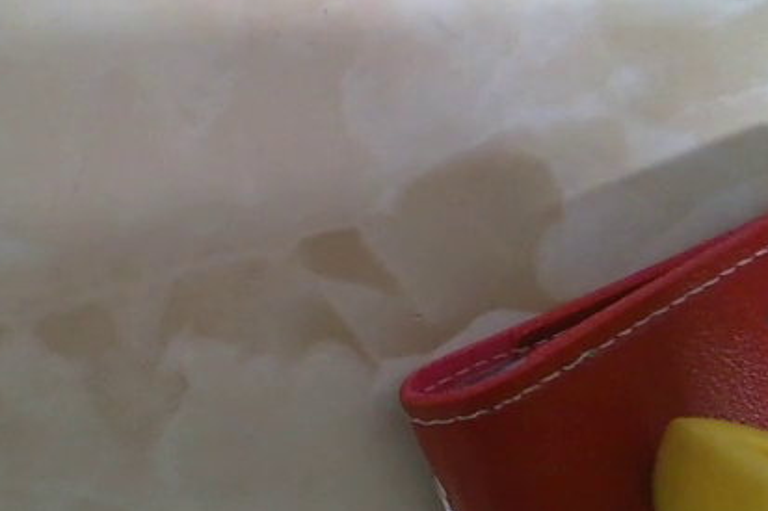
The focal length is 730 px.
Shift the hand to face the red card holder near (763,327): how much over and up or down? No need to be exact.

right 0.06 metres; up 0.01 metres

